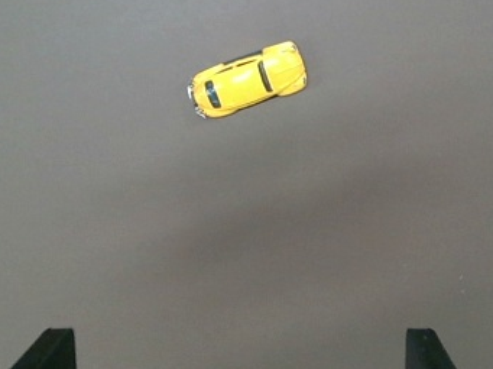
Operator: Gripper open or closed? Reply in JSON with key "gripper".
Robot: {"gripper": "open"}
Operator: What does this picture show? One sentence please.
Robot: A wrist-camera view looking down at a small yellow toy car on a plain grey surface, with two dark gripper fingertips at the bottom corners.
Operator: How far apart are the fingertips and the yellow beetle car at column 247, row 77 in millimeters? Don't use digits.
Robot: three hundred fifty-six millimetres
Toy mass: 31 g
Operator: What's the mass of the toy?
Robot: The toy's mass is 31 g.
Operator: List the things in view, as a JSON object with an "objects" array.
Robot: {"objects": ["yellow toy car", "grey surface", "two dark gripper fingertips"]}
